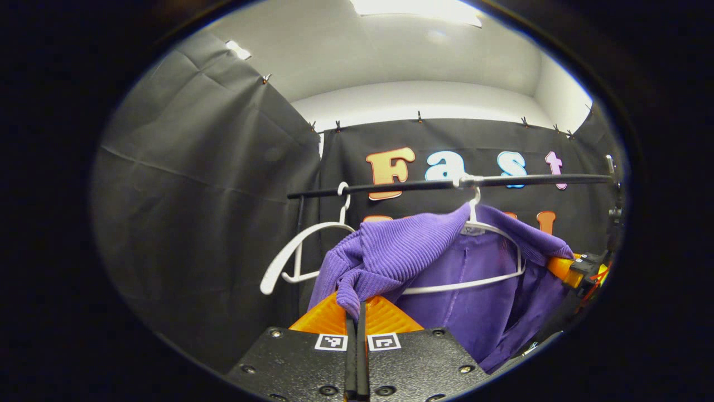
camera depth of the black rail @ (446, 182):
26.2 cm
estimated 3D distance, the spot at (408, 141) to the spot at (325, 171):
52.0 cm
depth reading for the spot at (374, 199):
91.9 cm
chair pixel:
No chair in view
